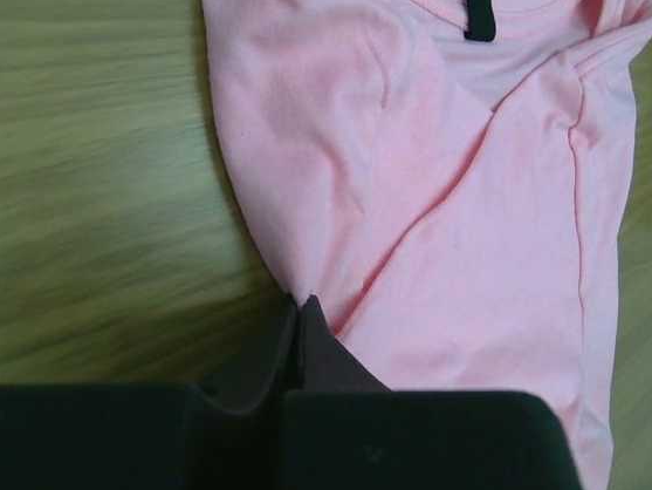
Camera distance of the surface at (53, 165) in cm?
10.5
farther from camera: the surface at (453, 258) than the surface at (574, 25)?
No.
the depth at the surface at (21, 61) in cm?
9.9
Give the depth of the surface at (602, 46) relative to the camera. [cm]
23.0
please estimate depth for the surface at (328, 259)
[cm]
14.7
